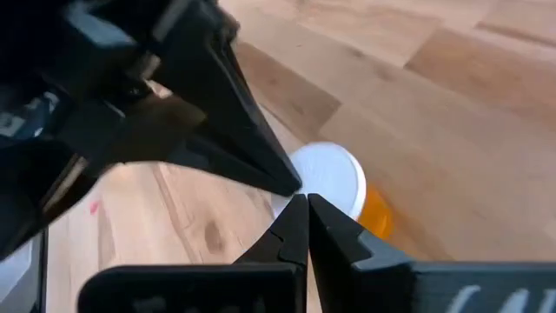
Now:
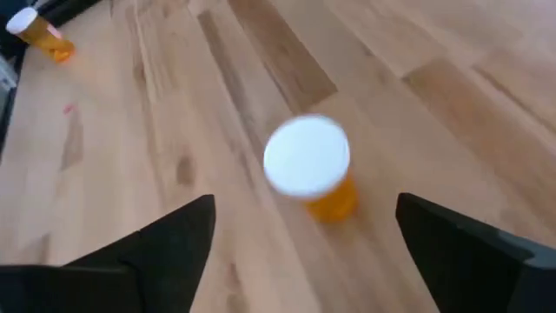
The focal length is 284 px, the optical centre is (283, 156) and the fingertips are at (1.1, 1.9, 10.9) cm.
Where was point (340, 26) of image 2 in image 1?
[323, 39]
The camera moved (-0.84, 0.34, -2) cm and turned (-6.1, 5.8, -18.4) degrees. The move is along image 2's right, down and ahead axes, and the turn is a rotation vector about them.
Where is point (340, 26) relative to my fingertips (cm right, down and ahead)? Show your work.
Match in image 1: (323, 39)
Lens distortion: small
Without the rotation = (323, 39) rotated by (6.1, -5.8, 18.4) degrees = (336, 20)
Disparity in y = 20 − 26 = -6 px, too small to triangulate
Estimated depth ≈ 26.9 cm
Right of the camera = (x − centre x) × depth ÷ focal length = (340 − 283) × 26.9 ÷ 284 = 5.4 cm
Down from the camera = (y − centre y) × depth ÷ focal length = (26 − 156) × 26.9 ÷ 284 = -12.3 cm
Offset = (right, down, depth) − fingertips = (5.4, -12.3, 26.9) − (1.1, 1.9, 10.9) = (4.3, -14.2, 16.0) cm
Is that point where the fingertips would close? no
